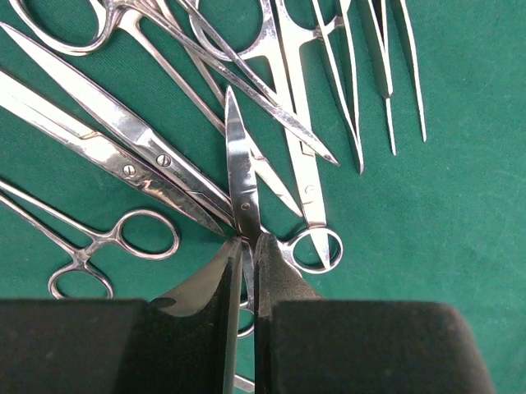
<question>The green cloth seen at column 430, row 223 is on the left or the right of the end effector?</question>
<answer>Right</answer>
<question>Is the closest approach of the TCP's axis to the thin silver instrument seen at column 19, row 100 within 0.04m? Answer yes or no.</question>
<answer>No</answer>
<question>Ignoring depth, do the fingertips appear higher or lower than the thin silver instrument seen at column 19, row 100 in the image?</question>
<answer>Lower</answer>
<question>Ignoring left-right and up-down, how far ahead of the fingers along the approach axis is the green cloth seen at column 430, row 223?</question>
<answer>Approx. 2cm</answer>
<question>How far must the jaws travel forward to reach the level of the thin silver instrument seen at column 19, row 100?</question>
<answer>Approx. 1cm</answer>
